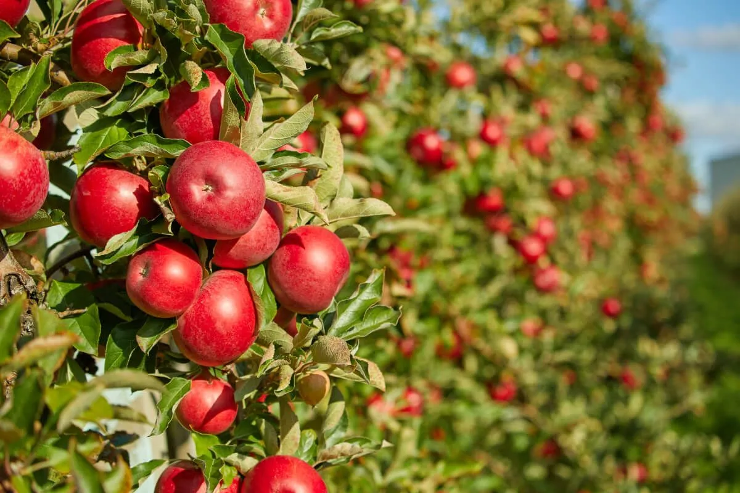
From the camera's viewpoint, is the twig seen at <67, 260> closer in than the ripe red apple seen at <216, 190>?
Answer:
no
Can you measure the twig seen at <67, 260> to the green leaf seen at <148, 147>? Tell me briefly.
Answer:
Just about 146 millimeters.
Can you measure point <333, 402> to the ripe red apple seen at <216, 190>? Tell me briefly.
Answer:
Approximately 263 millimeters.
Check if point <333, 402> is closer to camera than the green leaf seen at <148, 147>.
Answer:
no
